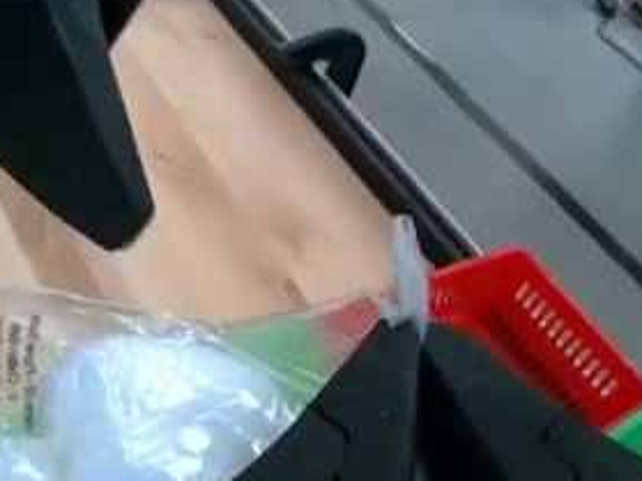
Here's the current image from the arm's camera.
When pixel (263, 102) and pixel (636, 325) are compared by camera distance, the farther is pixel (636, 325).
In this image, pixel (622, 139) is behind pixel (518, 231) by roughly 20.7 inches.
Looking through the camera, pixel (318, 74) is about 22.5 inches away.
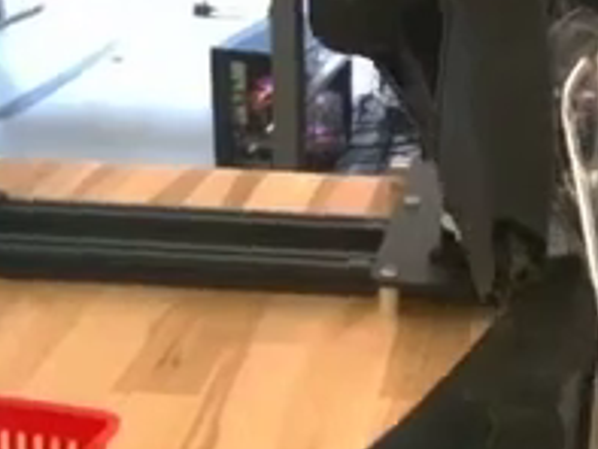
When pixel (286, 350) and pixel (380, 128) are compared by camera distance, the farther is pixel (380, 128).
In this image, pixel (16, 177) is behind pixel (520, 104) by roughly 26.8 inches.
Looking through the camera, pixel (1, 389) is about 21.1 inches away.
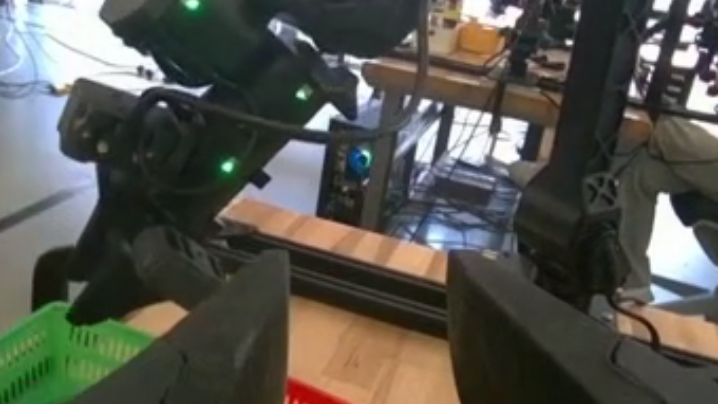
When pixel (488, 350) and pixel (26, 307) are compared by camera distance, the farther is pixel (26, 307).
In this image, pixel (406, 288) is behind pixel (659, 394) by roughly 25.4 inches.
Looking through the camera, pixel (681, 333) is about 28.5 inches away.
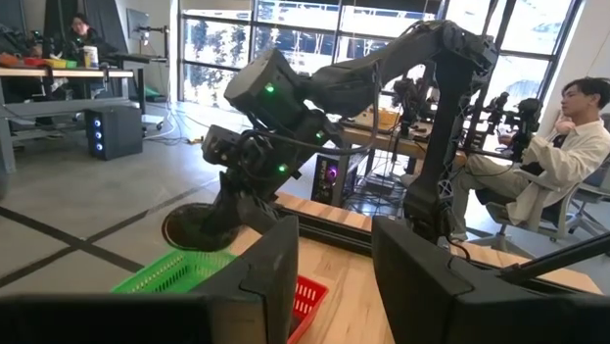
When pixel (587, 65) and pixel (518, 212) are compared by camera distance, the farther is pixel (587, 65).
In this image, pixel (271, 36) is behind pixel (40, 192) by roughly 79.4 inches.
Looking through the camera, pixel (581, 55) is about 128.7 inches away.
